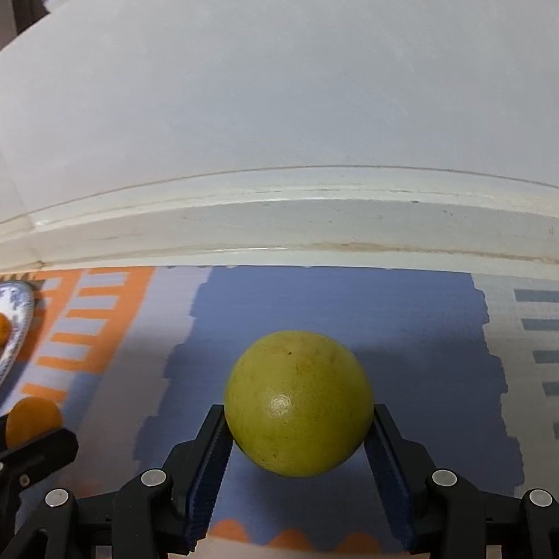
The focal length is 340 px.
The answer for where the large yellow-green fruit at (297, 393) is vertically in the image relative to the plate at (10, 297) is down.
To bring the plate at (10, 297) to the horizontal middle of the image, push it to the right.
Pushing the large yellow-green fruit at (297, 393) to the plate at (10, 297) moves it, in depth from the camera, farther
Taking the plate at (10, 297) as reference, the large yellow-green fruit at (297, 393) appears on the right side in the photo.
